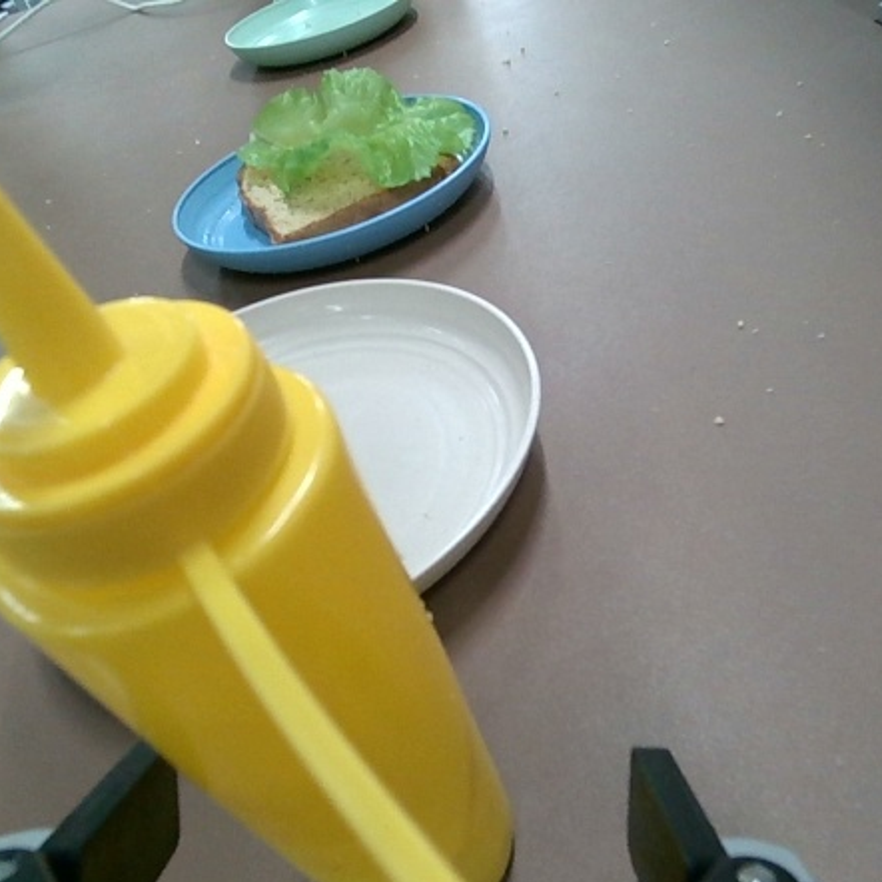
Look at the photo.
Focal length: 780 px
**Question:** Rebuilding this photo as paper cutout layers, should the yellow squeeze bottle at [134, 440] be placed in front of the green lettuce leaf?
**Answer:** Yes.

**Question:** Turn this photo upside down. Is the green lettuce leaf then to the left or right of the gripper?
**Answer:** Right.

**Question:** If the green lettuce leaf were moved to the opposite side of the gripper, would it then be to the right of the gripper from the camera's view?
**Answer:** Yes.

